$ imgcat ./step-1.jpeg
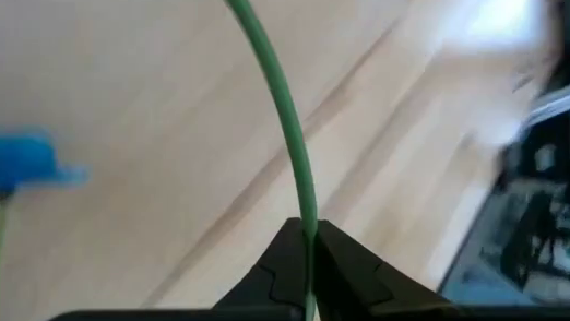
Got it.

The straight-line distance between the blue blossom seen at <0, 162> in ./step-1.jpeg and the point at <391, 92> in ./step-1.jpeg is 8.3 inches.
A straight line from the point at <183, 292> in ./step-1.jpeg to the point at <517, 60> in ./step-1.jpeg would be 15.4 inches long.
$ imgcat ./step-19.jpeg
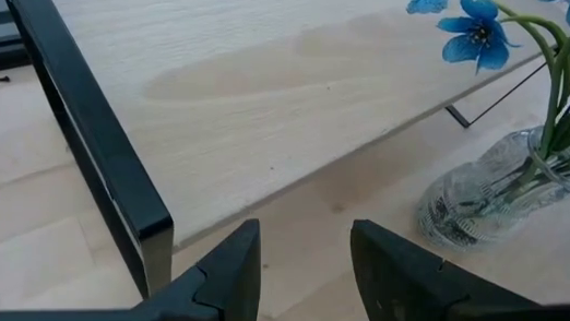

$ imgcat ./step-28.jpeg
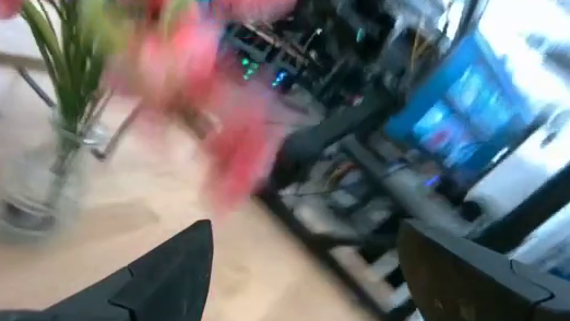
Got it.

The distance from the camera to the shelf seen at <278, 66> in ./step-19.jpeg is 7.5 inches.
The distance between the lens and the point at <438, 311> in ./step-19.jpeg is 2.4 inches.
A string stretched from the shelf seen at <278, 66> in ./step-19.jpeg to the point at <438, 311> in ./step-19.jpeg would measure 6.0 inches.
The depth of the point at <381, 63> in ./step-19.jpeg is 8.5 inches.
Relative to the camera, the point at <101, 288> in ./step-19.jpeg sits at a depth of 9.5 inches.
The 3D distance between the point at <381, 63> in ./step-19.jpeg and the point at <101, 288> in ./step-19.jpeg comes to 9.5 inches.
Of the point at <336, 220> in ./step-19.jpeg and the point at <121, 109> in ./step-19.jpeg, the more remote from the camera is the point at <336, 220> in ./step-19.jpeg.
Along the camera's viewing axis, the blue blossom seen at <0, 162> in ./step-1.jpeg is 4.1 inches out.
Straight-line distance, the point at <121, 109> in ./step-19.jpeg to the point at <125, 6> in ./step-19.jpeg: 2.7 inches.
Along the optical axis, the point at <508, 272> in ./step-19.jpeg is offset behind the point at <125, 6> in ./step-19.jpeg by 6.5 inches.
